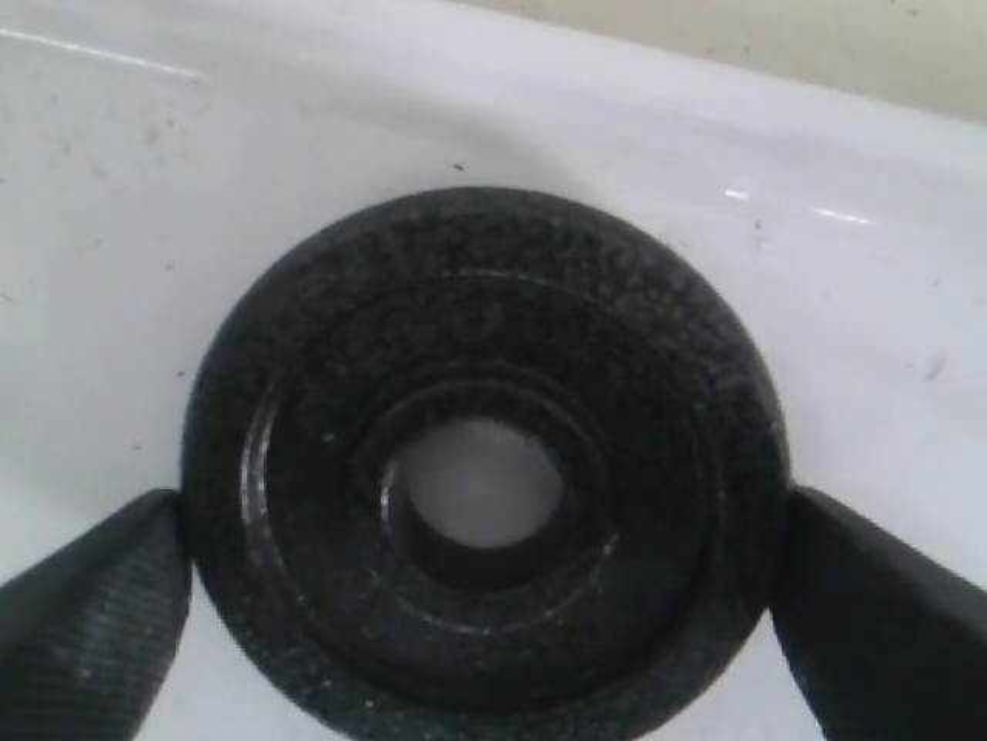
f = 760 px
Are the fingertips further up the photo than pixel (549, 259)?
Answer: No.
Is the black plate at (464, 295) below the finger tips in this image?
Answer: No.
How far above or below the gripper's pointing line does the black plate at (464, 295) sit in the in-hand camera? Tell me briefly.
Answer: I'd say 4.2 cm up.
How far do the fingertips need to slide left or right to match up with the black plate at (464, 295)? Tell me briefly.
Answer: 0.3 cm to the left, roughly.
